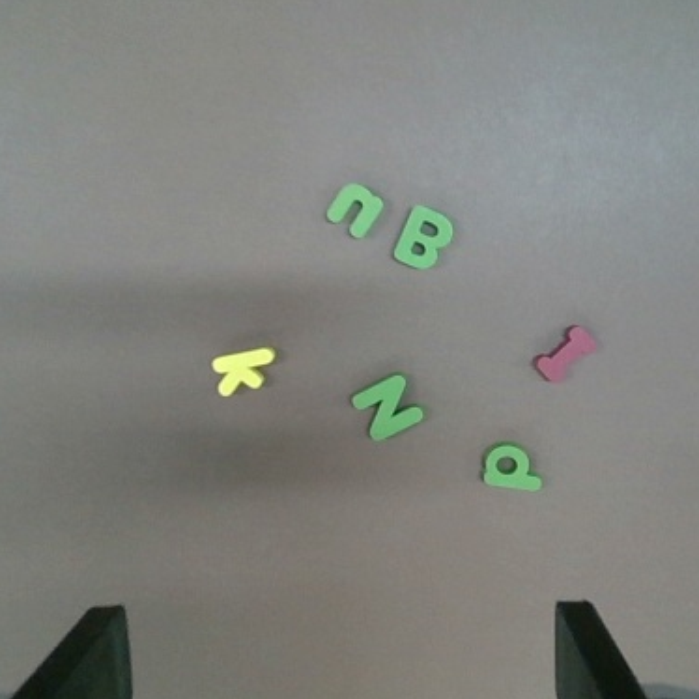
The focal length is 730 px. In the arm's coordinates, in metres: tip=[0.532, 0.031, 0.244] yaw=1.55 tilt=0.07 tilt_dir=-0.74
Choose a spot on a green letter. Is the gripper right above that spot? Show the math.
Green letter: pixel (393, 421)
Where the gripper would land: (387, 386)
Offset right in the picture ≈ 0.002 m
Offset up in the picture ≈ -0.020 m
Picture right, in the arm's axes = (cos(yaw), sin(yaw)) = (cos(1.55), sin(1.55)) = (0.021, 1.000)
Picture up, in the arm's axes = (-sin(yaw), cos(yaw)) = (-1.000, 0.021)
Move = offset right × picture right + offset up × picture up = 0.002 × (0.021, 1.000) + (-0.020) × (-1.000, 0.021) = (0.020, 0.002) m
New position = tip + move = (0.532, 0.031) + (0.020, 0.002) = (0.552, 0.033) m
Distance to move = √(0.020² + 0.002²) = 0.02010 m
Lined up (within 0.02 m)? 0.02010 ≥ 0.02, so no
